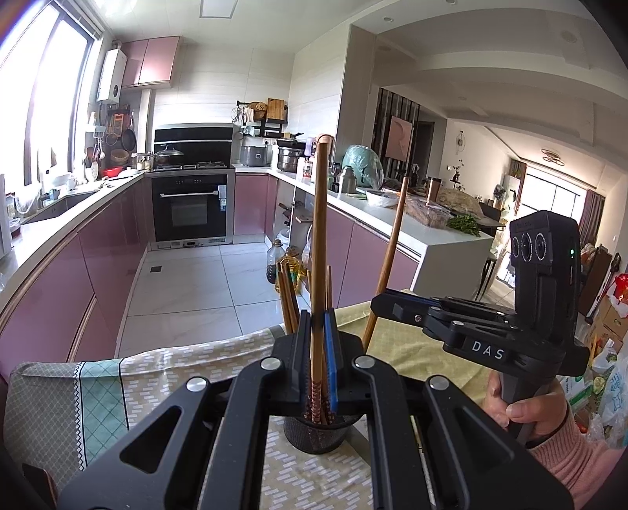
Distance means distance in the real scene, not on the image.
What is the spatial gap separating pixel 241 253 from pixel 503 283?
13.631 ft

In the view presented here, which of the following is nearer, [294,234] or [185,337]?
[185,337]

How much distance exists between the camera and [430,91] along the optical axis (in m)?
2.83

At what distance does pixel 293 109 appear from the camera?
237.9 cm

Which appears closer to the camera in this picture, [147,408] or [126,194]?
[147,408]

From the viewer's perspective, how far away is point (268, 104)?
236.3cm

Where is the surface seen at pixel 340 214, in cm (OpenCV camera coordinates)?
(12.2, -19.9, 118.9)

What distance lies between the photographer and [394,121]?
10.581 ft

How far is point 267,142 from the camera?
8.491 ft

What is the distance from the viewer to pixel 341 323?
45.9 centimetres

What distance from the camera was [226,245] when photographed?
7.772ft

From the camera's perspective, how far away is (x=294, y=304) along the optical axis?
0.25m

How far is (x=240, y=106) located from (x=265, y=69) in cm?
57.0

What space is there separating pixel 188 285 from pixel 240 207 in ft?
3.18

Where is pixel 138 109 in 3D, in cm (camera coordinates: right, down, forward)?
(-190.3, -156.2, 171.2)

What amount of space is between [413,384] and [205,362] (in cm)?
33.7

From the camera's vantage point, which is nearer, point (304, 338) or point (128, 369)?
point (304, 338)
